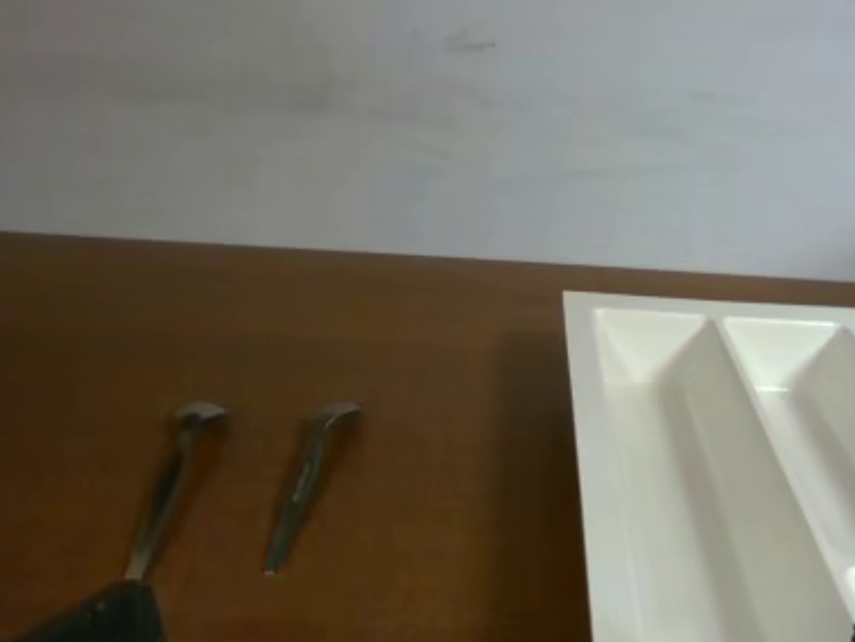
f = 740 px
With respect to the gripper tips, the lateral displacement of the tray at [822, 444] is 7.0 inches right.
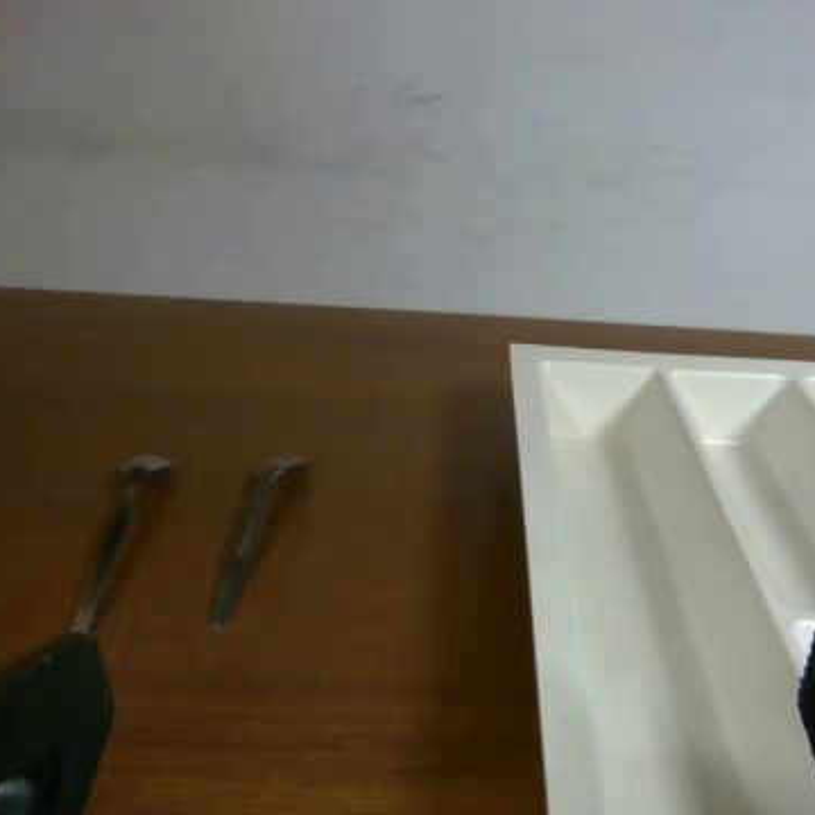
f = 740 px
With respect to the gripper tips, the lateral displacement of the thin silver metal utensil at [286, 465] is 4.0 inches left.
